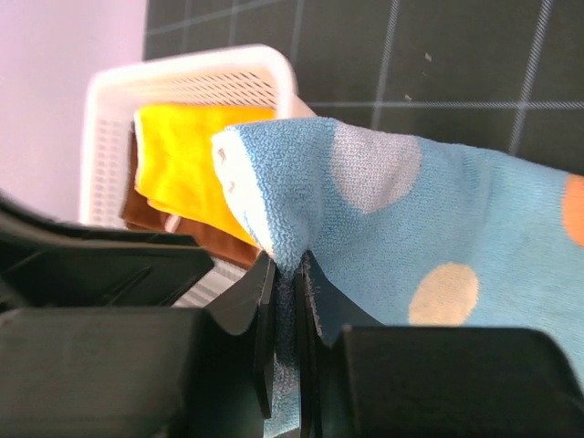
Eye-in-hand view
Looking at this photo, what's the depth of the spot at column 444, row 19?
25.5 cm.
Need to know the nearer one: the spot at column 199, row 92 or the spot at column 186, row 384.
The spot at column 186, row 384.
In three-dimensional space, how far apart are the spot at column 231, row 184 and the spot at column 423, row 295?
11.8 cm.
